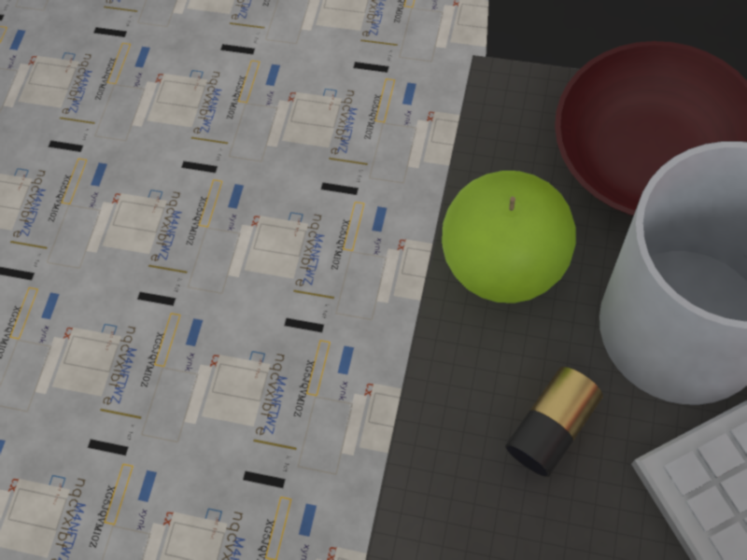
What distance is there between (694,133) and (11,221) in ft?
4.459

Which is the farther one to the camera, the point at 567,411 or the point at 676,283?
the point at 676,283

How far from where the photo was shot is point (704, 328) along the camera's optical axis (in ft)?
1.305

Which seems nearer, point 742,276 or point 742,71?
point 742,276

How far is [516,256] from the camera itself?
46.7 centimetres

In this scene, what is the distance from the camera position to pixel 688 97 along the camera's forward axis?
55.2cm

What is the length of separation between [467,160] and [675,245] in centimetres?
12.7

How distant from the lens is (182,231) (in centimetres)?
160.6

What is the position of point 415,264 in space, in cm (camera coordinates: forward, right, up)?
(154.8, 6.8, 2.5)

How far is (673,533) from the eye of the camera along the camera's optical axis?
465 millimetres

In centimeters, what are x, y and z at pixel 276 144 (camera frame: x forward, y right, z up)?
(166.0, -16.9, 23.7)

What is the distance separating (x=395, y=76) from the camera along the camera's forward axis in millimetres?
1697

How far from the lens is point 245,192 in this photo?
5.335ft

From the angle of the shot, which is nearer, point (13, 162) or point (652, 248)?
point (652, 248)

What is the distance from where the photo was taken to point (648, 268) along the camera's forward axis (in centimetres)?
40.0

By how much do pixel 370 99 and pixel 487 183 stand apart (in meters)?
1.230

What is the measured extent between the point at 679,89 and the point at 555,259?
155 mm
